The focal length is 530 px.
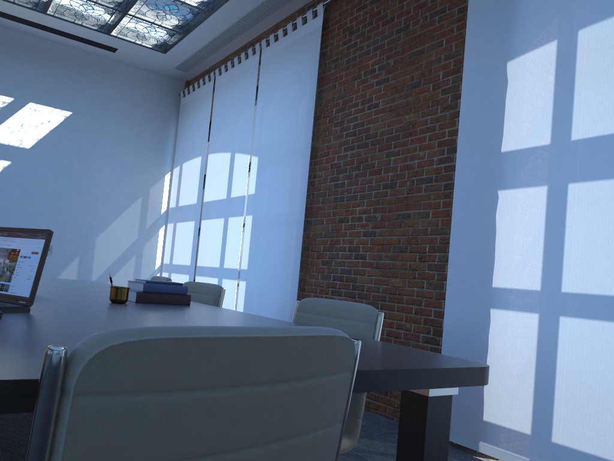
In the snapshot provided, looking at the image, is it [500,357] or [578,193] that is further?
[500,357]

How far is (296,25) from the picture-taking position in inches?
233

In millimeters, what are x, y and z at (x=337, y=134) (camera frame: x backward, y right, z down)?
(-5027, 286, -1111)

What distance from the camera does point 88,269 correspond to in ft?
25.3

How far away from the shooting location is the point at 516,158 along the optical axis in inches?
131

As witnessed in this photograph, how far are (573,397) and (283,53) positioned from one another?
14.9 feet

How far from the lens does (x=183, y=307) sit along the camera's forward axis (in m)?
2.68

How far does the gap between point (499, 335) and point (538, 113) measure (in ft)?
4.51

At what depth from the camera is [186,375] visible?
0.67 meters

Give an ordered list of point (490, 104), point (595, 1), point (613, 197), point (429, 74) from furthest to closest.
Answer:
point (429, 74)
point (490, 104)
point (595, 1)
point (613, 197)

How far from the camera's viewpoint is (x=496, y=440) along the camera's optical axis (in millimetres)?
3236

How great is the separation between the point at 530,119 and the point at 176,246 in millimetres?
5710

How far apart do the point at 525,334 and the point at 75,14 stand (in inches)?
251

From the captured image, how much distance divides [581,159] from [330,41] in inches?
121

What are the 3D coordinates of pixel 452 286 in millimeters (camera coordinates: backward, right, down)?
(-3632, 994, 238)

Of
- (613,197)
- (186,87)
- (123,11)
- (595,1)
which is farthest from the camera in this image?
(186,87)

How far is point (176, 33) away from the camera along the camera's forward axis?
22.5ft

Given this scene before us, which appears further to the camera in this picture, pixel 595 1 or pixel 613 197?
pixel 595 1

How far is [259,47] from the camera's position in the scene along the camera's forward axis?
6395mm

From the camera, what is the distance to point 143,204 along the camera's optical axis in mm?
8162

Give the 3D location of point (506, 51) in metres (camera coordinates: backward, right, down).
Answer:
(-3.48, 1.31, -1.31)

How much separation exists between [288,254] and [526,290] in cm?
265

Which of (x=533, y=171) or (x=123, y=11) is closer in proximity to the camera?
(x=533, y=171)
